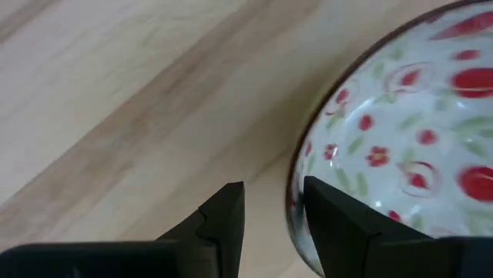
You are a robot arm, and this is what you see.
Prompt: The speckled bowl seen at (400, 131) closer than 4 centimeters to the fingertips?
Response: No.

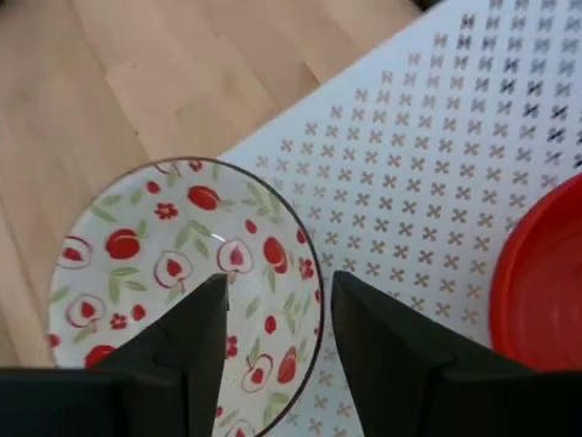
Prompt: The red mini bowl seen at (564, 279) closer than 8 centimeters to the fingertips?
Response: No.

